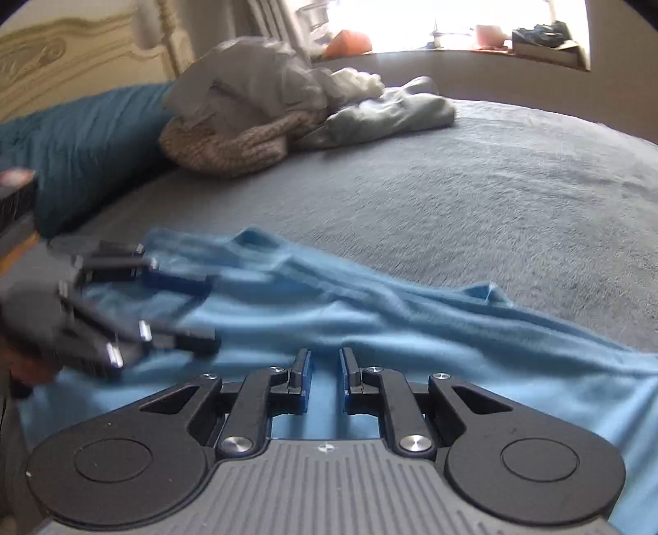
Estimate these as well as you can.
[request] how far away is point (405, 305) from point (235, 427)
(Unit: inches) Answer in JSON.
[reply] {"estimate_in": 4.9}
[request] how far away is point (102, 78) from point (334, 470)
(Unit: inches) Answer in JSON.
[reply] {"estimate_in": 62.6}
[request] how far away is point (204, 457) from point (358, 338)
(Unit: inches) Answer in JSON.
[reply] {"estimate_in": 4.4}
